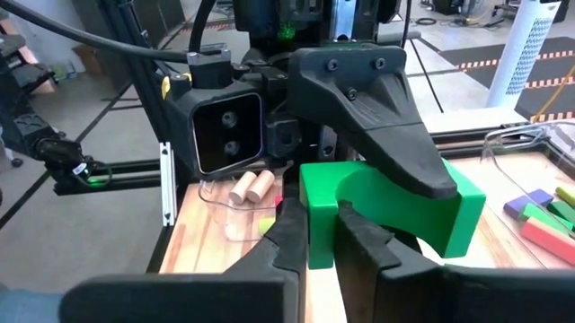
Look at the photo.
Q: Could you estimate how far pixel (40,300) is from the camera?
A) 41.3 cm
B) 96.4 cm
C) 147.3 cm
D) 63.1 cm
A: D)
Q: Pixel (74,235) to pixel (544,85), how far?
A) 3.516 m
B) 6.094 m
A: A)
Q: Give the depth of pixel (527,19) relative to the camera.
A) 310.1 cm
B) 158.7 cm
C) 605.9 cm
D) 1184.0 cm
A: B)
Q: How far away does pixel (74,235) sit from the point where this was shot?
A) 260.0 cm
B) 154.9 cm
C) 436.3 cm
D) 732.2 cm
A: B)
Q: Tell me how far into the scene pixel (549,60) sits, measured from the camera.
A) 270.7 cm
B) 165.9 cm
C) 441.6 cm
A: A)
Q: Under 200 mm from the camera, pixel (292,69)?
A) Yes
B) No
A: A)
